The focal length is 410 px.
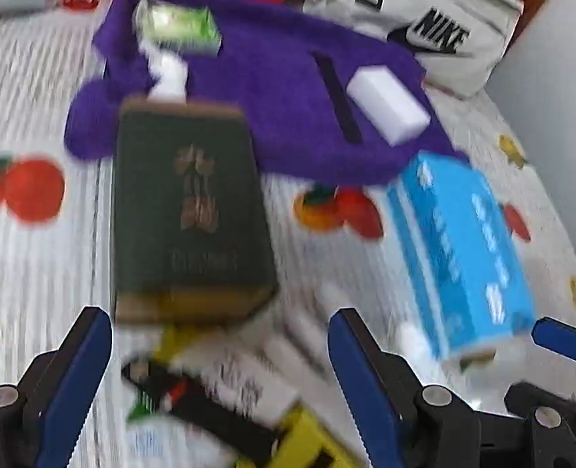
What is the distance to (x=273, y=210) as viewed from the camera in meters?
0.297

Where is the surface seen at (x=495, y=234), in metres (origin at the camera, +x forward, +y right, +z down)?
(0.302, 0.169, 0.002)

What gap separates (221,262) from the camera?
187 mm

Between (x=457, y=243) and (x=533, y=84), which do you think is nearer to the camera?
(x=457, y=243)

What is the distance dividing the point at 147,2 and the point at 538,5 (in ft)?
2.367

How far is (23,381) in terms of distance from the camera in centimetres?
7.4

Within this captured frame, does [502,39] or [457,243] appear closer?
[457,243]

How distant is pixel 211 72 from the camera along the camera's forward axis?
0.338 metres

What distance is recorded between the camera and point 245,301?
0.202 meters

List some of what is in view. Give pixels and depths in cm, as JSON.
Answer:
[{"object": "Nike bag", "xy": [419, 13], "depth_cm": 43.2}, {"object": "tissue pack", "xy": [180, 24], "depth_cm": 31.9}, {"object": "sponge", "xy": [385, 103], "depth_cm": 38.5}, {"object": "towel", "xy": [266, 67], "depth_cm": 37.8}, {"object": "watch strap", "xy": [336, 99], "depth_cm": 39.8}]

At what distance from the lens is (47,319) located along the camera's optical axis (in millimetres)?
193

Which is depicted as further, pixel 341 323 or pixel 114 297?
pixel 114 297

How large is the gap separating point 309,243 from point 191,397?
0.467 ft

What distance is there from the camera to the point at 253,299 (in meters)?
0.202

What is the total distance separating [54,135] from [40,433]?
0.245 metres

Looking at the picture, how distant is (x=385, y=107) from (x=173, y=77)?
0.208 metres

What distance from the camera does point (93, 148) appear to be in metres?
0.242

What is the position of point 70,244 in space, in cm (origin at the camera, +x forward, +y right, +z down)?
(22.0, -12.9, 0.8)
